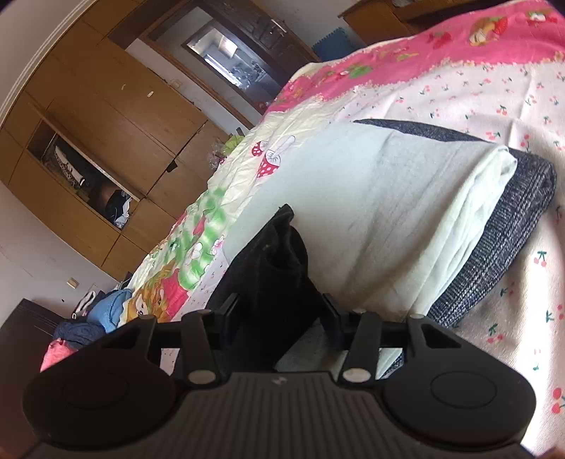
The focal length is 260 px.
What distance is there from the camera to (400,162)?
0.562ft

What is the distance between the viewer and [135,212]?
6.652 feet

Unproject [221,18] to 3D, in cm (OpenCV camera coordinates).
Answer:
(-64.4, -249.5, 221.6)

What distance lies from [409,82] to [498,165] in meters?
0.274

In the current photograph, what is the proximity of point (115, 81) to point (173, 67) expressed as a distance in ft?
2.558

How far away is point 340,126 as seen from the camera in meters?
0.256

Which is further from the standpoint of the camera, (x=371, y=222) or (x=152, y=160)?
(x=152, y=160)

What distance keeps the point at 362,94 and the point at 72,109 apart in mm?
2312

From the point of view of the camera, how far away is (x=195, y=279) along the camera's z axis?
51.5 cm

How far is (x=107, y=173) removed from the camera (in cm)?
155.7

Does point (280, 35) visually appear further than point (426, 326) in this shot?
Yes

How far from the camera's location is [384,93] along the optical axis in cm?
37.9

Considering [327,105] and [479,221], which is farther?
[327,105]

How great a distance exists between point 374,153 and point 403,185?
0.058 m

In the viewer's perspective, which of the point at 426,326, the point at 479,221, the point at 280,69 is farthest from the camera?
the point at 280,69

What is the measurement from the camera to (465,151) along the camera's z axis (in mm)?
124

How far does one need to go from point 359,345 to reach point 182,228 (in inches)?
37.22

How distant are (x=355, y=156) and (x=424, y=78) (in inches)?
8.63

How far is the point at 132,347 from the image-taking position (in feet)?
0.226

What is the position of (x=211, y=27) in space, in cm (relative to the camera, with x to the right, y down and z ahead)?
(-105.8, -332.1, 311.7)

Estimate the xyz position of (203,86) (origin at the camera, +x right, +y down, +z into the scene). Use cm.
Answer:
(-77.0, -154.6, 234.4)

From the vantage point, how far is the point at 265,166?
22.56 inches

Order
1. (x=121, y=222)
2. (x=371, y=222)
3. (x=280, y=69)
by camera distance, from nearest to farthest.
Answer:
(x=371, y=222) → (x=121, y=222) → (x=280, y=69)
